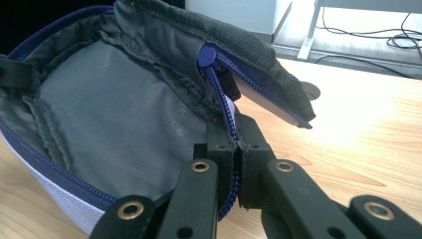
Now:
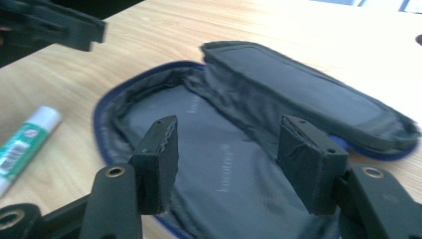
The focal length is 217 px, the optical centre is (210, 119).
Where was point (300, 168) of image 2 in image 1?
on the gripper
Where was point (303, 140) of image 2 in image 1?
on the gripper
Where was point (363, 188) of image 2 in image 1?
on the gripper
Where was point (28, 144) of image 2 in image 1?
out of view
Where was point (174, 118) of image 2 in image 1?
moved
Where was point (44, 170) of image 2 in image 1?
out of view
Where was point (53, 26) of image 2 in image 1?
out of view
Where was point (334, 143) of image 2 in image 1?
on the gripper
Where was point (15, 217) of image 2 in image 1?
on the gripper
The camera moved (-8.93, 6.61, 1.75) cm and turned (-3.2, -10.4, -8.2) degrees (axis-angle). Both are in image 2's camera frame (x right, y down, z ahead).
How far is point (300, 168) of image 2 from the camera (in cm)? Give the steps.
In image 1: it moves with the camera, so can't triangulate
Depth by eye: about 8.2 cm
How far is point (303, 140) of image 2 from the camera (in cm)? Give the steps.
In image 1: it moves with the camera, so can't triangulate
Depth by eye: about 8.0 cm
